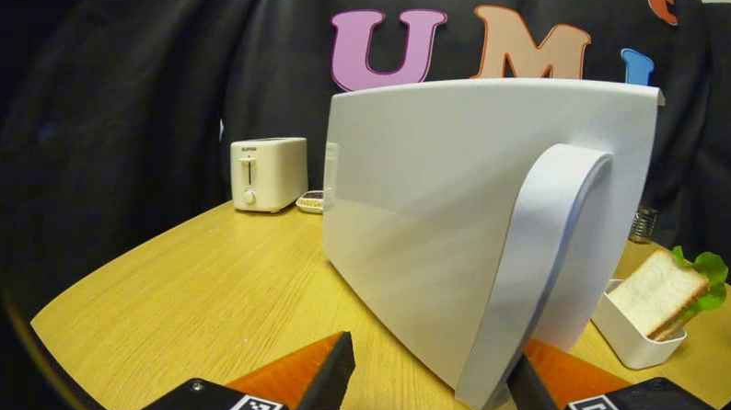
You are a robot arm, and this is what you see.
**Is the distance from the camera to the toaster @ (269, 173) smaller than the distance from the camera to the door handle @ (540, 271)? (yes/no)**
No.

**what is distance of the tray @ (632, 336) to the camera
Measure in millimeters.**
~159 mm.

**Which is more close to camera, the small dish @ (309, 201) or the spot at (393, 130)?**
The spot at (393, 130).

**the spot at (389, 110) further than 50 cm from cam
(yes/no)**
No.

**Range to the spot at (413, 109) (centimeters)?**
~18.4 cm.

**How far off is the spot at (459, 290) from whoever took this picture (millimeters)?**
~151 mm.

